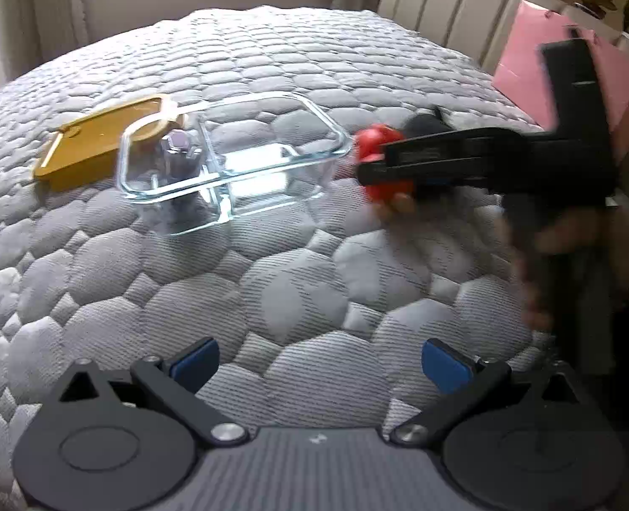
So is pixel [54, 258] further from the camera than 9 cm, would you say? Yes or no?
yes
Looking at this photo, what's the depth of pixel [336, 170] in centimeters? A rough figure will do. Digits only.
30
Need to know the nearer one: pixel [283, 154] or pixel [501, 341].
pixel [501, 341]
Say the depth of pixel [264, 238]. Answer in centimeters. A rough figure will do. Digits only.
24
